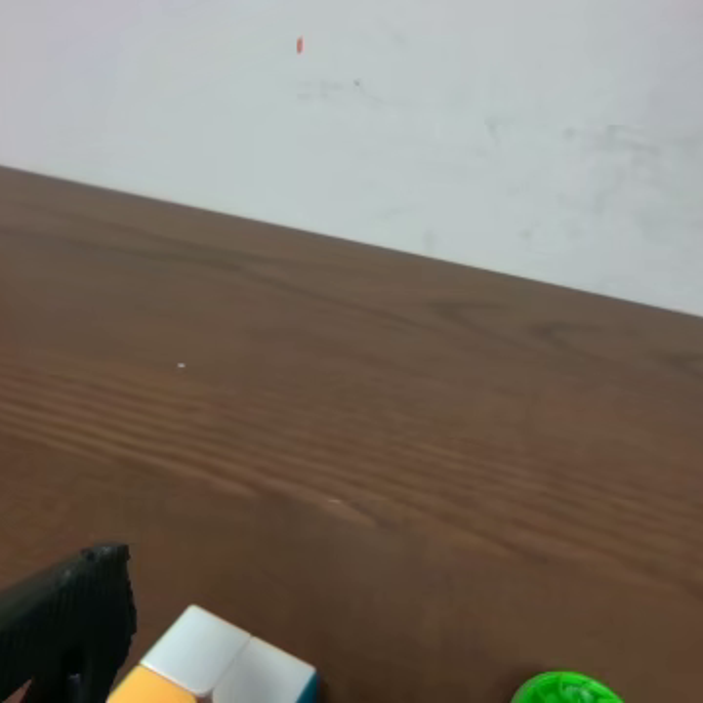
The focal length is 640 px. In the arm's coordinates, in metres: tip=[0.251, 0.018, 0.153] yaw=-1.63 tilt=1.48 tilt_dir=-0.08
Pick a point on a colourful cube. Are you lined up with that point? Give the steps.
Colourful cube: pixel (204, 661)
Where the gripper would land if lowered straight down: below the image
Error right in the image ≈ -0.047 m
Error up in the image ≈ 0.054 m
Image right, in the arm's axes = (cos(yaw), sin(yaw)) = (cos(-1.63), sin(-1.63)) = (-0.059, -0.998)
Image up, in the arm's axes = (-sin(yaw), cos(yaw)) = (0.998, -0.059)
Move = error right × image right + error up × image up = -0.047 × (-0.059, -0.998) + 0.054 × (0.998, -0.059) = (0.057, 0.044) m
Goal = tip + move = (0.251, 0.018) + (0.057, 0.044) = (0.308, 0.062) m
Distance to move = √(0.057² + 0.044²) = 0.072 m
Lined up (within 0.02 m)? 0.072 ≥ 0.02, so no
